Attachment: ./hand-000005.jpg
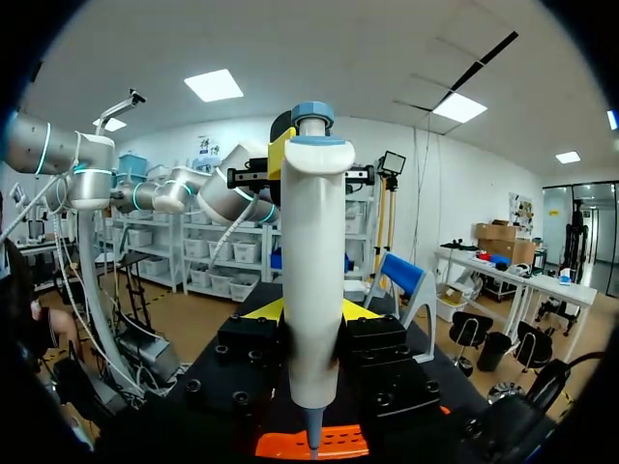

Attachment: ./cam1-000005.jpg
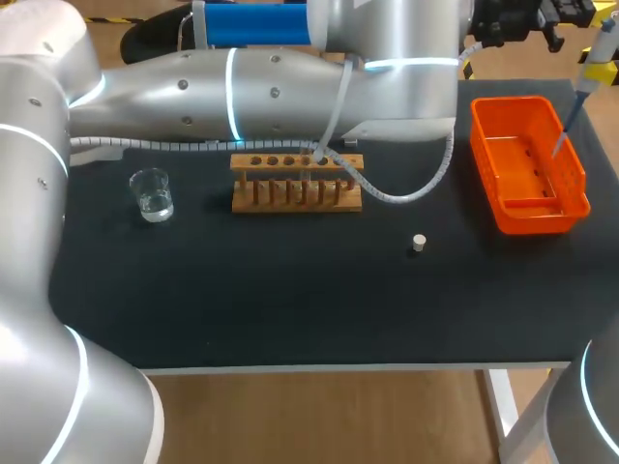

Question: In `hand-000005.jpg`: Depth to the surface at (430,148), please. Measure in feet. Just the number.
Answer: 8.8

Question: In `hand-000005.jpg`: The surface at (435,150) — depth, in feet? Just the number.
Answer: 8.8

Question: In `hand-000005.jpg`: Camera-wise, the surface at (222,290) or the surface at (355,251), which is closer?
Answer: surface at (222,290)

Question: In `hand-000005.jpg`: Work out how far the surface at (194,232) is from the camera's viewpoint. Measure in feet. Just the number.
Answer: 8.8

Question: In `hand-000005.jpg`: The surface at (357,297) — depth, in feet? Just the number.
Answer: 2.9

